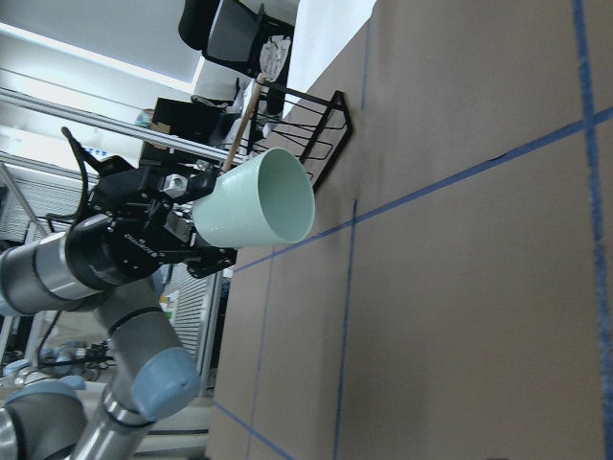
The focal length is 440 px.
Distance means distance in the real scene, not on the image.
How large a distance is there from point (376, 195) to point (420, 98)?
0.154 m

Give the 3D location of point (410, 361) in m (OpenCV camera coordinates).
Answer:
(0.122, 0.158, 0.525)

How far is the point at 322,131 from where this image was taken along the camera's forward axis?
93.7cm

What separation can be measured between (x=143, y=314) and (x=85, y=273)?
0.123 meters

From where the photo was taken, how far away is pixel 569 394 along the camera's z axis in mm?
341

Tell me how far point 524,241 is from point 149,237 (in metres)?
0.362

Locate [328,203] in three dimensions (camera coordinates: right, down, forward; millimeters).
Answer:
(39, -47, 843)

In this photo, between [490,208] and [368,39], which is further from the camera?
[368,39]

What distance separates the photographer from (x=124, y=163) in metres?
0.485

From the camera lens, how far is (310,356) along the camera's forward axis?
0.784 meters

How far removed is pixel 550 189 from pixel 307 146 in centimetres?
64.1

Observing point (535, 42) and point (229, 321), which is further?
point (229, 321)

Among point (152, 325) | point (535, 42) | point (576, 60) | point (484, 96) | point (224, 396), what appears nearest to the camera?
point (576, 60)

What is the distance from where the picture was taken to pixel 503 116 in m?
0.464

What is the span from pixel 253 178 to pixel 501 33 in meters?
0.325

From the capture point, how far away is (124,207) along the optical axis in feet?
1.438

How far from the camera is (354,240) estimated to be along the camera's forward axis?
0.716 meters

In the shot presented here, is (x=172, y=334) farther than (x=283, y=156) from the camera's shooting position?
Yes

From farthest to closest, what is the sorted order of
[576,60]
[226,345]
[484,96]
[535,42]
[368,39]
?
[226,345] > [368,39] > [484,96] > [535,42] > [576,60]

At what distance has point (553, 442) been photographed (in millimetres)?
345

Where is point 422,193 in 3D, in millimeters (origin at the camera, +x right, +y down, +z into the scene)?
(148, -46, 570)

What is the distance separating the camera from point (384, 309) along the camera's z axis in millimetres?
599

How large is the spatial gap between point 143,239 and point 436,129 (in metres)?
0.379
